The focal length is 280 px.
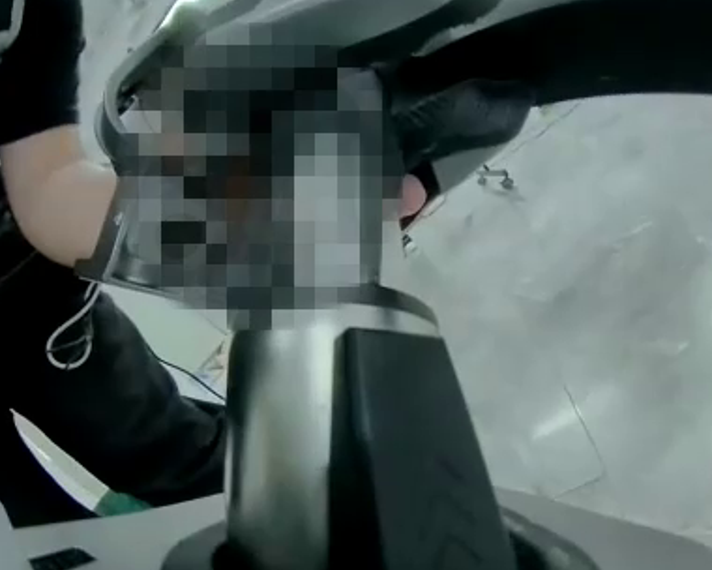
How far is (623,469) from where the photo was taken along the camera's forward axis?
21.9 cm

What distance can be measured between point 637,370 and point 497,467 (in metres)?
0.280

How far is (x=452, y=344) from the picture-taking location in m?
0.783

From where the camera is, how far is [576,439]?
306mm

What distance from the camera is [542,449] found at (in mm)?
339

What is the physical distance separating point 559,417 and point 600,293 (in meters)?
0.289

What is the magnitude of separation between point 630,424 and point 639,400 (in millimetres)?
41

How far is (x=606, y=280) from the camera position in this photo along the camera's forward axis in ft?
1.557

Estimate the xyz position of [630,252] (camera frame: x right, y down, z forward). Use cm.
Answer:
(58.6, -9.9, 46.3)

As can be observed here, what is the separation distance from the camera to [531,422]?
1.286 ft

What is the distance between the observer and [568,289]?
21.71 inches

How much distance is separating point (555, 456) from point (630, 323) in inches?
10.66

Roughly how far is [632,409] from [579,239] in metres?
0.527

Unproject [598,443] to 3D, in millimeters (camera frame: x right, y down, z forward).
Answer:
(340, 209, 273)

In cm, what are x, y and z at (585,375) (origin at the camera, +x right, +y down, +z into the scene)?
(38.5, 13.9, 37.1)

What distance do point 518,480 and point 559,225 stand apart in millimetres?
767

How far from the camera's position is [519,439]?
1.260 feet

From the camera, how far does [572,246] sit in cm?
64.9
